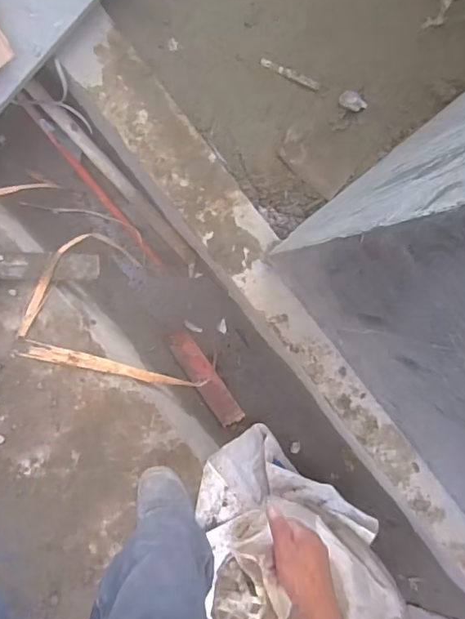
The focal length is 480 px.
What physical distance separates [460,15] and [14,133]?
1.08 meters

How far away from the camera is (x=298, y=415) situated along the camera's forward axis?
1302mm

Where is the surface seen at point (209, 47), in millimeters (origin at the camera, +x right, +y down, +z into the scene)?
(-49, -560, 1025)

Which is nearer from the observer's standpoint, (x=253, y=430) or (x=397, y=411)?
(x=397, y=411)

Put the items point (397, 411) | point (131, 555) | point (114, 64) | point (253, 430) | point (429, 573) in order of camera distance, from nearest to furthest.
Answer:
point (131, 555) < point (114, 64) < point (397, 411) < point (253, 430) < point (429, 573)

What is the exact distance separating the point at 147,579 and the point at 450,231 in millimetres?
493

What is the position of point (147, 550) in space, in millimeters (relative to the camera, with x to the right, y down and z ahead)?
(-104, 294, 588)

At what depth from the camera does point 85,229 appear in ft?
3.97

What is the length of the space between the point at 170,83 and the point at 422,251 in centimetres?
75.8

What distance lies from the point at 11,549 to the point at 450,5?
5.117 ft

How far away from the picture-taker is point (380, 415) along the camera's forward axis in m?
1.10

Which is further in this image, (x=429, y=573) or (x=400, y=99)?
(x=429, y=573)

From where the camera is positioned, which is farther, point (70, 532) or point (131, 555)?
point (70, 532)

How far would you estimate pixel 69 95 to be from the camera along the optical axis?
1.09 m

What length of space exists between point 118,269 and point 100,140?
31.0 cm

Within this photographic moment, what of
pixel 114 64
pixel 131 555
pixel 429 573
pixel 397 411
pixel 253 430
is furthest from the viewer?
pixel 429 573

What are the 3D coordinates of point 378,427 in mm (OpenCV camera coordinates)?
(334, 270, 1100)

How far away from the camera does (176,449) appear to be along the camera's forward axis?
106.6cm

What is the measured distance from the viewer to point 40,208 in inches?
46.51

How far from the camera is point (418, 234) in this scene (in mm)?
439

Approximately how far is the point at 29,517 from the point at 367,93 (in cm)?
119.3

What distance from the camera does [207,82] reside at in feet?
3.37

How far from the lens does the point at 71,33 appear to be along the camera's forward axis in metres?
0.94
